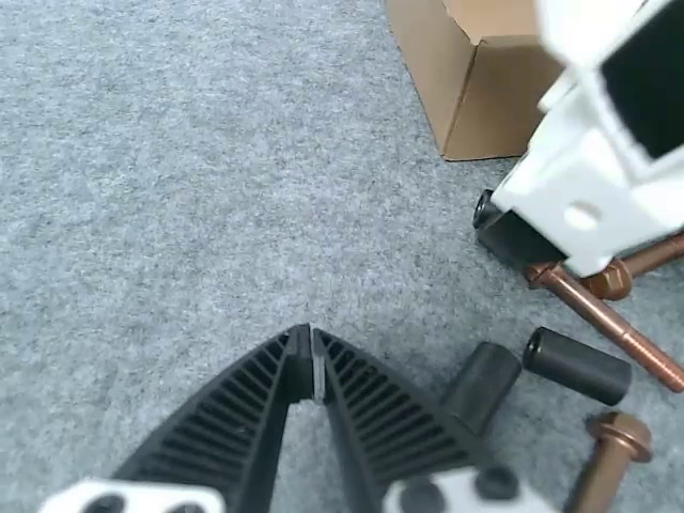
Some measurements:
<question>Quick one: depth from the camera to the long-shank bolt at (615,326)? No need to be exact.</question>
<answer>19 cm</answer>
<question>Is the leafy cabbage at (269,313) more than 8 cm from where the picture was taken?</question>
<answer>I don't see a leafy cabbage.</answer>
